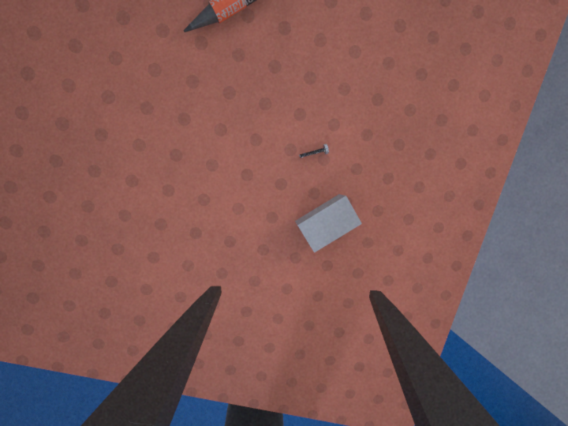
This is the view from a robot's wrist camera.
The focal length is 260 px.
### Could you estimate how far the marker at 217,13 is from the camera in cm? Format: JSON
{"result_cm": 22}

### Let me know the depth of the block at 328,222. Give it in cm. Format: JSON
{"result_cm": 24}

### Tell me by how much point 542,242 is farther from the camera than point 128,117. Give it in cm. Format: JSON
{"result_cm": 30}

### Tell me the distance between the marker at 217,13 and the block at 328,222. Give it in cm. Format: JSON
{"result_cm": 20}

### Find the distance between the bolt at 315,151 and the camera. Give it in cm. Format: JSON
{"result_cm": 25}

### Please verify whether the lens is less than 54 cm from point 68,223. Format: JSON
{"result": true}

